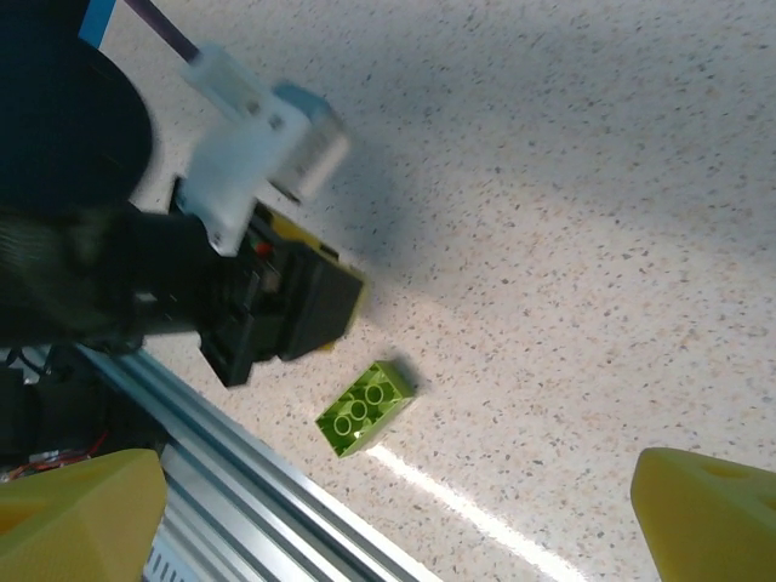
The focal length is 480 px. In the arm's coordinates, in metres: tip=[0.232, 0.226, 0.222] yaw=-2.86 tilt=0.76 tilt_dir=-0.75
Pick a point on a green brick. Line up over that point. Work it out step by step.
Green brick: pixel (378, 394)
Where the gripper would land: (554, 408)
Offset right in the picture ≈ -0.111 m
Offset up in the picture ≈ 0.008 m
Picture right, in the arm's axes = (cos(yaw), sin(yaw)) = (cos(-2.86), sin(-2.86)) = (-0.961, -0.278)
Picture up, in the arm's axes = (-sin(yaw), cos(yaw)) = (0.278, -0.961)
Move = offset right × picture right + offset up × picture up = -0.111 × (-0.961, -0.278) + 0.008 × (0.278, -0.961) = (0.109, 0.023) m
New position = tip + move = (0.232, 0.226) + (0.109, 0.023) = (0.341, 0.249) m
Length of the move = √(0.109² + 0.023²) = 0.111 m
Lined up before moving (within 0.02 m)? 0.111 ≥ 0.02, so no
